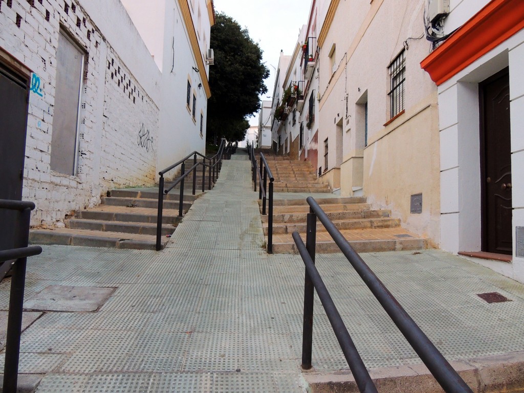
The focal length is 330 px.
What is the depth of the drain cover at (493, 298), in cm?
284.9
